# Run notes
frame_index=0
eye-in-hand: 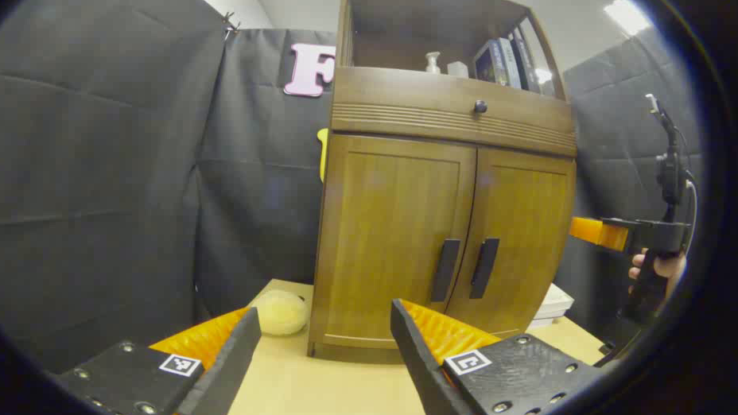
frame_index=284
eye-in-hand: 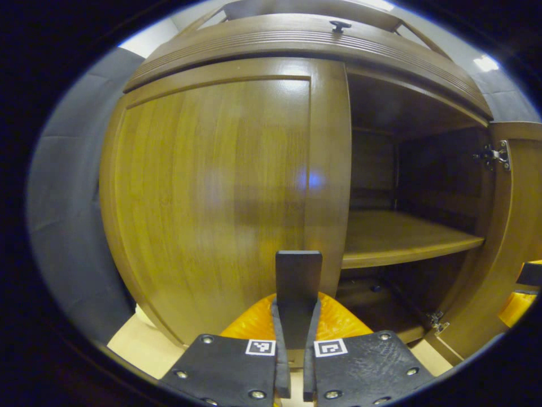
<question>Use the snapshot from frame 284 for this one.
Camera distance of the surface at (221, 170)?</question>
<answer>14.4 cm</answer>
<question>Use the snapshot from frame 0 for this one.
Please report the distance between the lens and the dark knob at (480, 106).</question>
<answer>34.7 cm</answer>
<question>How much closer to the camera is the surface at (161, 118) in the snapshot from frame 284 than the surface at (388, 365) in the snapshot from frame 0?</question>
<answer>38.7 cm</answer>
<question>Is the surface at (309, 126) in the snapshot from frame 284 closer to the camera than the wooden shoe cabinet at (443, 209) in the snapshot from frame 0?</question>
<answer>yes</answer>
